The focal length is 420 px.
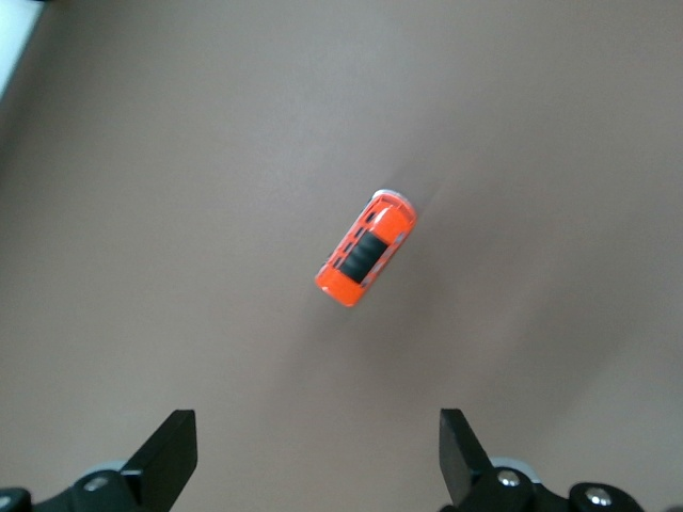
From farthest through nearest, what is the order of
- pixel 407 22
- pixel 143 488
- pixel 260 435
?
1. pixel 260 435
2. pixel 407 22
3. pixel 143 488

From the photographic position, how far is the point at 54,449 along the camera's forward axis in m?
0.52

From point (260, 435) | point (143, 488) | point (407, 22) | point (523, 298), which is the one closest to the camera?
point (143, 488)

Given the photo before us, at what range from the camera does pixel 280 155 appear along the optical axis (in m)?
0.44

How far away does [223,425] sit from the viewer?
492 mm

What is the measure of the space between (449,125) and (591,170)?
5.97 inches

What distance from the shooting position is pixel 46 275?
473mm

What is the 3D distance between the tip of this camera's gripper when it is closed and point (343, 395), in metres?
0.33

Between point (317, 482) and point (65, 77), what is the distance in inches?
21.22

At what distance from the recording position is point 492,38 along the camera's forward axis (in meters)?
0.40

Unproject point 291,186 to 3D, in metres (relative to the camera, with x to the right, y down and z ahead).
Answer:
(-0.056, -0.079, 0.440)

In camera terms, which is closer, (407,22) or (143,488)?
(143,488)

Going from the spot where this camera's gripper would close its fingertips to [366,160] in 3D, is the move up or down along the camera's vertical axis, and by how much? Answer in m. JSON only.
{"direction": "up", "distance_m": 0.166}

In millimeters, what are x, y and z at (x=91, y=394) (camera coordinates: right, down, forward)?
(-308, 162, 497)

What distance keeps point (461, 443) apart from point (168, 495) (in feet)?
0.30

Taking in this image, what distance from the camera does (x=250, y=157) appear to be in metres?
0.44

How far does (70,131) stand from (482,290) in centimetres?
48.0

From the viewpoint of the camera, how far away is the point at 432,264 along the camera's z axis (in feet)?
1.45

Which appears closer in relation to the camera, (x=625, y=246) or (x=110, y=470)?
(x=110, y=470)

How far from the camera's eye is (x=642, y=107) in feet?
1.32

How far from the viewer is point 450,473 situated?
0.429 feet

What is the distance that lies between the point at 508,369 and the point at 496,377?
15 mm

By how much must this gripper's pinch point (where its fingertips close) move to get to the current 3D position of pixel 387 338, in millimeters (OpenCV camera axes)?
(58, 25, 297)

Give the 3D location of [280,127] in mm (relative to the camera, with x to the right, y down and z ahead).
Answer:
(-68, -140, 433)

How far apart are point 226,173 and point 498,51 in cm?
30.3

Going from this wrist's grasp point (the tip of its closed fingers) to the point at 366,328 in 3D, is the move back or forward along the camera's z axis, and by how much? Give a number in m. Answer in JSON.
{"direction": "forward", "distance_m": 0.295}

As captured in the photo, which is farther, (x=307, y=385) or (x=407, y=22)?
(x=307, y=385)
